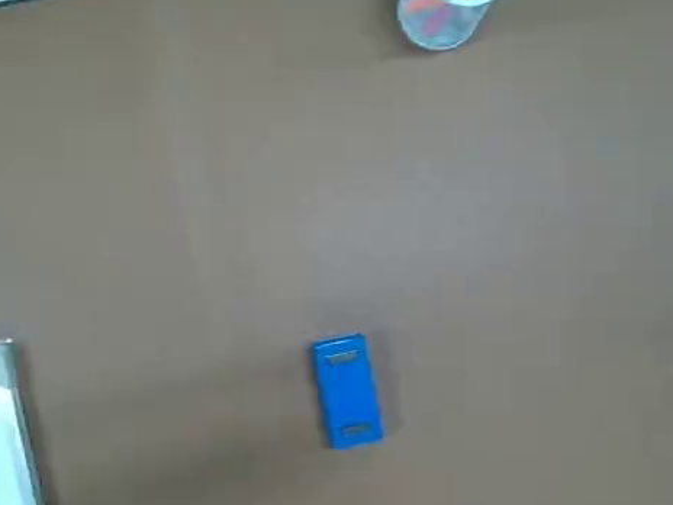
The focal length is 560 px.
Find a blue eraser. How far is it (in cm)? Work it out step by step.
Location: (341, 359)
Endpoints: (337, 338), (357, 444)
Size in pixels = sqrt((357 - 337)**2 + (444 - 338)**2) = 108 px
Actual size ~ 10.6 cm
Distance from the camera = focal length * actual size / size in pixels = 560 * 10.6 / 108 = 55.0 cm
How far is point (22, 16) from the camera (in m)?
0.554
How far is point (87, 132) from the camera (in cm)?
56.2
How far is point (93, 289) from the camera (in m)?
0.572
